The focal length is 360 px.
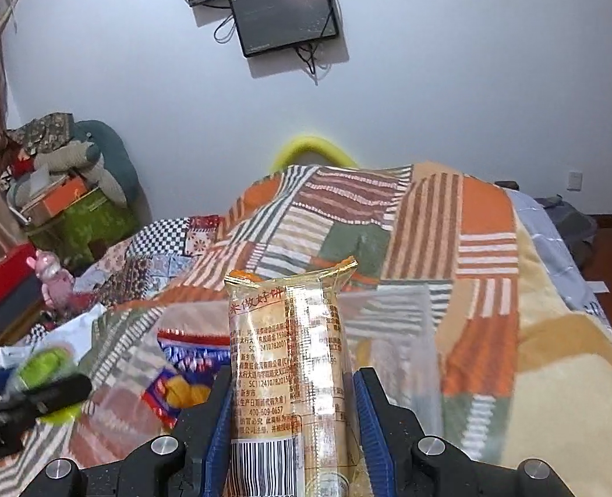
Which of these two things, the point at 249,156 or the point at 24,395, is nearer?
the point at 24,395

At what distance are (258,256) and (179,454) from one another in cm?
52.7

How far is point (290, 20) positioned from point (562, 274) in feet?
4.169

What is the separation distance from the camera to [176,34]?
52.97 inches

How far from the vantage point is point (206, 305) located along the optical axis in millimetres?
449

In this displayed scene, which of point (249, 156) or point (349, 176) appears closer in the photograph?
point (349, 176)

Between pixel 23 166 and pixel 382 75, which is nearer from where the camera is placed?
pixel 382 75

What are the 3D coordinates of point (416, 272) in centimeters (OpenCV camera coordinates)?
(17.7, 3.5, 56.0)

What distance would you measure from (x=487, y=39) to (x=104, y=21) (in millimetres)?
1733

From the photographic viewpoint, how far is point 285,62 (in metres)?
1.368

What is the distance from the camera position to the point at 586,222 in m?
1.131

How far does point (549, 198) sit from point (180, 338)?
5.256ft

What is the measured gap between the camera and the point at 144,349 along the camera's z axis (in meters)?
0.392

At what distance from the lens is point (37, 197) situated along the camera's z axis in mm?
1295

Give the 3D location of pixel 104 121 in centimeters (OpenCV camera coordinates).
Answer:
(-103.5, -69.8, 159.4)

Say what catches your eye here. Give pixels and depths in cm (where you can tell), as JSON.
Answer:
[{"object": "orange-edged clear cracker packet", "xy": [290, 400]}, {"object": "cup", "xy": [43, 377], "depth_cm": 16.5}]

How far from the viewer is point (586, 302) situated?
0.429 m

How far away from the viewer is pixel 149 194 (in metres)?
1.771
